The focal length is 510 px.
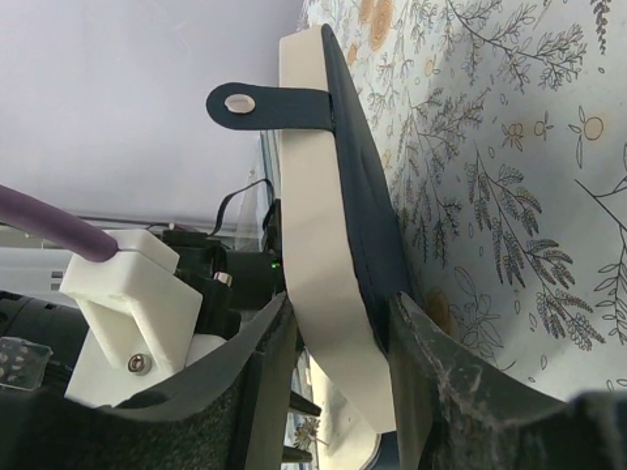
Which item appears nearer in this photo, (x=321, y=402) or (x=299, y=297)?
(x=299, y=297)

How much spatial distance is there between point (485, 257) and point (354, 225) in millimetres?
100

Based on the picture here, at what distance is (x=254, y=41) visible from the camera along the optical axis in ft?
2.174

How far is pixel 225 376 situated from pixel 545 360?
0.459 feet

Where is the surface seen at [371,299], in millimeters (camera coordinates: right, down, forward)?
(16, 18, 143)

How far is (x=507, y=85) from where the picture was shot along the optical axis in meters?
0.217

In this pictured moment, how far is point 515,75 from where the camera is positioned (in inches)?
8.37

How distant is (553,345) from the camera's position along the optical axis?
0.179 metres

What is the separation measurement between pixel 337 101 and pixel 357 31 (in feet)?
0.862

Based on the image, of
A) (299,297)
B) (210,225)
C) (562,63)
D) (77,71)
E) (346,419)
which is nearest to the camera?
(299,297)

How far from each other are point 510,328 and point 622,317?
0.177 ft

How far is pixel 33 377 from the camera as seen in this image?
0.616ft

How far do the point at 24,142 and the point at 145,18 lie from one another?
0.864ft

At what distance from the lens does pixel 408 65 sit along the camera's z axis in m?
0.314

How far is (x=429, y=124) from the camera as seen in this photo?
28.1 cm

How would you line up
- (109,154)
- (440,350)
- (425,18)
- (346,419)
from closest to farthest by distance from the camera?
(440,350) < (346,419) < (425,18) < (109,154)

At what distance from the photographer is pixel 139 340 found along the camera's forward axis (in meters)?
0.134

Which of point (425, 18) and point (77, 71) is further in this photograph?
point (77, 71)

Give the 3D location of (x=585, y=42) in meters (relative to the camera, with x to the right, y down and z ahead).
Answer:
(0.097, -0.069, 0.176)

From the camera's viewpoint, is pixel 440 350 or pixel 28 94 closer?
pixel 440 350

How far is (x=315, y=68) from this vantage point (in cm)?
18.7

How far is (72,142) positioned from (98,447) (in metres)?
0.788

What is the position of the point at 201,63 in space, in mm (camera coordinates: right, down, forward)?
(-145, -224, 677)
